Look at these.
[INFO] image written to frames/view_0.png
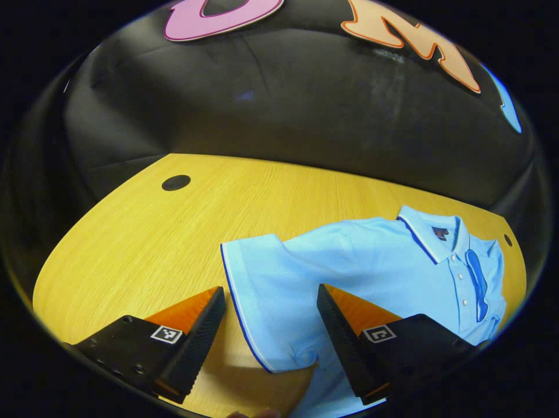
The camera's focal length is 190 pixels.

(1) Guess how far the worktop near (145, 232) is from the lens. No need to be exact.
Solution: 0.17 metres
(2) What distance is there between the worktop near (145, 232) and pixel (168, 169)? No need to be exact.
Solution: 0.18 metres
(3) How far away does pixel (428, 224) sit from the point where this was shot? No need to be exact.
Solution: 0.20 metres
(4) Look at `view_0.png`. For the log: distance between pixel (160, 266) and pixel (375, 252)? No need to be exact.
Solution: 0.21 metres
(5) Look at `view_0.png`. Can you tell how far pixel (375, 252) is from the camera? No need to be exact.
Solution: 0.17 metres
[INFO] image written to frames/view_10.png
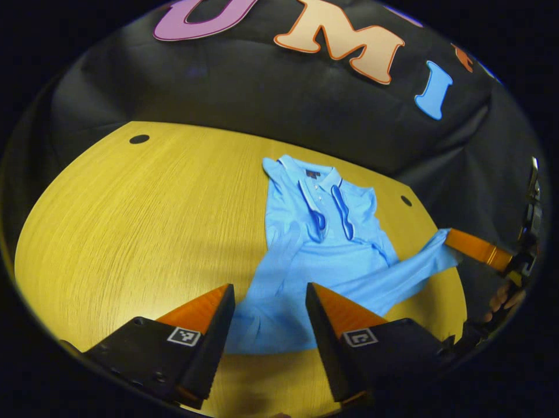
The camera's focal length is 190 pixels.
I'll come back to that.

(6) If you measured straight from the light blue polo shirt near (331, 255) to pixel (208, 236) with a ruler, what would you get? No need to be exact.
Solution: 0.18 metres
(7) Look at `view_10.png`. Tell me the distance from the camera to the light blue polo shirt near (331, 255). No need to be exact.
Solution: 0.26 metres
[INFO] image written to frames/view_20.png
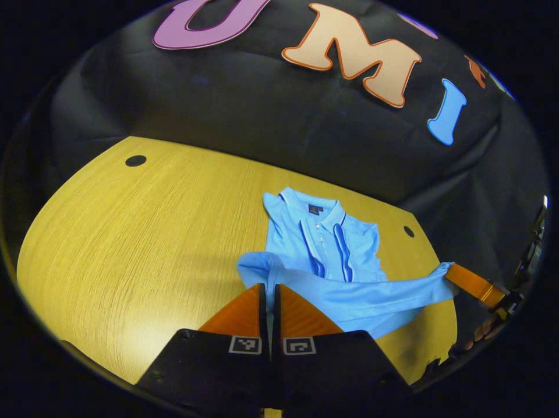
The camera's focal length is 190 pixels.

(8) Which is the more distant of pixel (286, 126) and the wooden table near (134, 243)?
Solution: pixel (286, 126)
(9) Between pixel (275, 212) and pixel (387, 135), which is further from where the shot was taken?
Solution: pixel (387, 135)
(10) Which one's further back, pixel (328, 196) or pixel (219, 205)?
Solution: pixel (328, 196)
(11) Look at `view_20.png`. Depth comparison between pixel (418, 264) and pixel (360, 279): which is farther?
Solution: pixel (418, 264)
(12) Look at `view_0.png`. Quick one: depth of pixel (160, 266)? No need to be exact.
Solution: 0.14 metres
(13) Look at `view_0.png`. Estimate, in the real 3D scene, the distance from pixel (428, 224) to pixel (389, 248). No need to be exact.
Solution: 0.10 metres
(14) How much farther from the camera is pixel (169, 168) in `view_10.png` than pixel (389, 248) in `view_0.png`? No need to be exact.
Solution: 0.11 metres
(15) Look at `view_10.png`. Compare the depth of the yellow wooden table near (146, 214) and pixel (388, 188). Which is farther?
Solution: pixel (388, 188)
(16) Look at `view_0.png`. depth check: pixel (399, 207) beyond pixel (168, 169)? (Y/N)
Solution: N
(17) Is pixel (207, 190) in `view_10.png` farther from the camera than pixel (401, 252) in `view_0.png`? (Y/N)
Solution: Y
